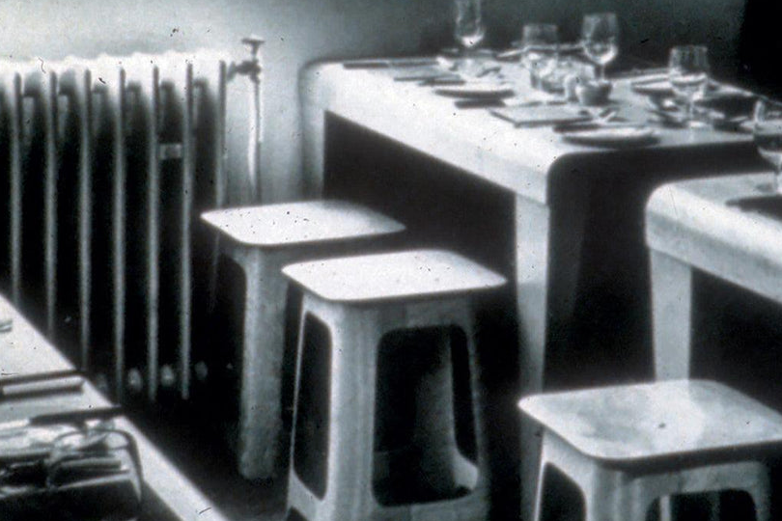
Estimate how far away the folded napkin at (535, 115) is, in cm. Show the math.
Endpoints: (498, 118), (587, 112)
True span ≈ 17.7 cm
Apparent span = √((587 - 498)² + (118 - 112)²) = 89 px
Focal length ≈ 1680 px
Distance = focal length × true span / apparent span = 1680 × 17.7 / 89 = 334.1 cm
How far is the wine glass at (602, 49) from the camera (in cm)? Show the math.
Endpoints: (602, 12), (600, 77)
True span ≈ 14.2 cm
Apparent span = √((602 - 600)² + (77 - 12)²) = 65 px
Distance = focal length × true span / apparent span = 1680 × 14.2 / 65 = 367.0 cm
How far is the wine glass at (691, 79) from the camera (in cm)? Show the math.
Endpoints: (690, 44), (690, 125)
True span ≈ 16.3 cm
Apparent span = 125 - 44 = 81 px
Distance = focal length × true span / apparent span = 1680 × 16.3 / 81 = 338.1 cm
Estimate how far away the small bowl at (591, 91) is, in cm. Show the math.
Endpoints: (575, 91), (611, 91)
True span ≈ 7.4 cm
Apparent span = 611 - 575 = 36 px
Distance = focal length × true span / apparent span = 1680 × 7.4 / 36 = 345.3 cm
